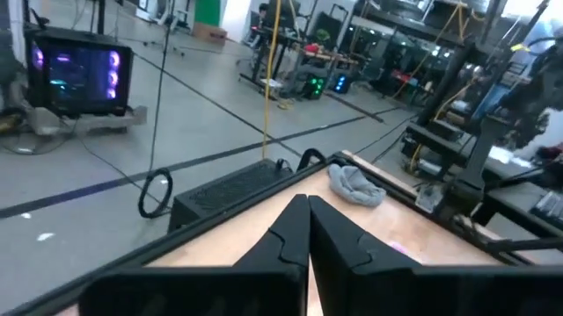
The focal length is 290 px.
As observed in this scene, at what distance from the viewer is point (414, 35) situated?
15.956 feet

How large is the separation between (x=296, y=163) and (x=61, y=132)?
1.866 metres

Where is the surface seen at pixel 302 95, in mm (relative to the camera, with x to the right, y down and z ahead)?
(329, -1171, 5100)

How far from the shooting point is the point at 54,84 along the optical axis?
1777 mm

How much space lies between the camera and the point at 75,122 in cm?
190.3

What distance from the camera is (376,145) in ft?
13.738

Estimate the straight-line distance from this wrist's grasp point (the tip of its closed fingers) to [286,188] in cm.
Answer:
60.0

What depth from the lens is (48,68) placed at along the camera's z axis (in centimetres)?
171.7

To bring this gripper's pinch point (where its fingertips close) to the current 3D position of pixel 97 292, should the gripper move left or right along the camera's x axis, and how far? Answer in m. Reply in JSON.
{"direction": "left", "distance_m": 0.034}

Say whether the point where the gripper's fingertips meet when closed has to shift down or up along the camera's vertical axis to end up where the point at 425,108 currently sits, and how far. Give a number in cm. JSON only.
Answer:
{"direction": "up", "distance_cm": 26.7}

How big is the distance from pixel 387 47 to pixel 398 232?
5.157 metres

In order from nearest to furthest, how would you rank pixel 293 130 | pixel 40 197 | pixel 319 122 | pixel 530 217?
pixel 530 217 < pixel 40 197 < pixel 293 130 < pixel 319 122

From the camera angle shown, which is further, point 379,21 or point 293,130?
point 379,21

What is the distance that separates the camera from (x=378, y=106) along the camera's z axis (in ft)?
18.178

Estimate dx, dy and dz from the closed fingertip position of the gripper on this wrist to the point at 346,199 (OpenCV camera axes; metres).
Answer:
(0.158, 0.086, 0.657)

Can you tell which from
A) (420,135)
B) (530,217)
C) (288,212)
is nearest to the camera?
(288,212)

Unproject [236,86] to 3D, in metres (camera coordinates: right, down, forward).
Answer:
(-0.713, -1.112, 4.263)

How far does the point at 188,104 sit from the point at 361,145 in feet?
7.537

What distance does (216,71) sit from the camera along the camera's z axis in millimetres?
4629

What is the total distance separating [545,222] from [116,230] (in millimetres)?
1811

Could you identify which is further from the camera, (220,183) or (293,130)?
(293,130)

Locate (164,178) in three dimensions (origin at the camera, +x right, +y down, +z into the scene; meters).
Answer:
(-0.764, 0.116, 1.812)

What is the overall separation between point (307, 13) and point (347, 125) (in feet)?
6.462

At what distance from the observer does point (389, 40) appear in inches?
198.59

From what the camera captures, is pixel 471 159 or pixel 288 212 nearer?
pixel 288 212

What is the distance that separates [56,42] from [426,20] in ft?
16.351

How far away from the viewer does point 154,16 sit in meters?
4.597
